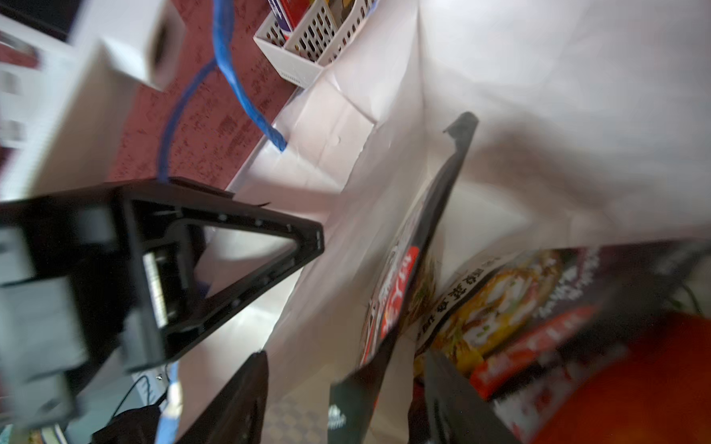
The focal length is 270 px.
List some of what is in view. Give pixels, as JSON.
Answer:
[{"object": "black packet", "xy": [353, 408]}, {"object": "food photograph", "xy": [503, 300]}]

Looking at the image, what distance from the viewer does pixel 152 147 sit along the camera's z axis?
434mm

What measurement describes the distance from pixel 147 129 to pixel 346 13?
0.36 metres

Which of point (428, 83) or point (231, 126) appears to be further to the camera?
point (231, 126)

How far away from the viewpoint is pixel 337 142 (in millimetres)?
153

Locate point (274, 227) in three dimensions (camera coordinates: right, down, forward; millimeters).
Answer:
(-40, 2, 130)

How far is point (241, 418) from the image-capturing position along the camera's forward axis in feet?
0.25

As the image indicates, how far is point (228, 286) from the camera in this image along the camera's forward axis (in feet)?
0.40

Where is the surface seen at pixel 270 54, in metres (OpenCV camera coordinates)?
(-0.147, -0.271, 0.452)

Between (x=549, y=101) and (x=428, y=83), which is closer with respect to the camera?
(x=549, y=101)

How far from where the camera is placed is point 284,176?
0.15 metres

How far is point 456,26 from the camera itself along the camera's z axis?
0.424ft

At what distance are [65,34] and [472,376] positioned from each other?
26.6cm

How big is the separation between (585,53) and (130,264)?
180 millimetres

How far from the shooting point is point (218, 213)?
11.4 centimetres

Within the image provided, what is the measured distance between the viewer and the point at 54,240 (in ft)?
0.27

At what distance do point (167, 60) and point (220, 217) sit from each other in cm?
6.5

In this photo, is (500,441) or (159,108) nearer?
(500,441)
